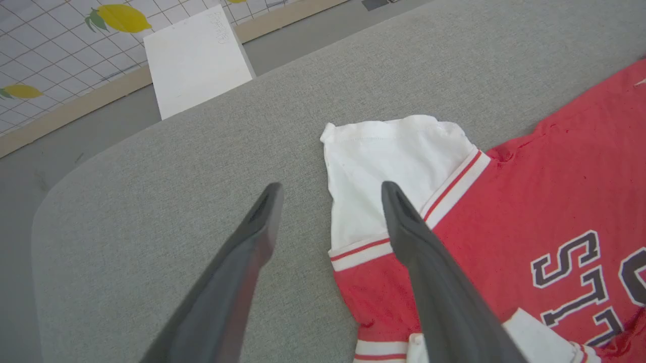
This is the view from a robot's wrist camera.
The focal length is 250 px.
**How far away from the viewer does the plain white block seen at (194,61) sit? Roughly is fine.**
around 57cm

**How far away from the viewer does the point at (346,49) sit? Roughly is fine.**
around 29cm

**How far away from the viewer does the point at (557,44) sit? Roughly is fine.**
around 26cm

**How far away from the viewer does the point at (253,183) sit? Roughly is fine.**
around 24cm

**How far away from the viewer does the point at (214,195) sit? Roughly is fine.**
around 24cm

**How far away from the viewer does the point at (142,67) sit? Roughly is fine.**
around 68cm

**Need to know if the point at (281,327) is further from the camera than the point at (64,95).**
no

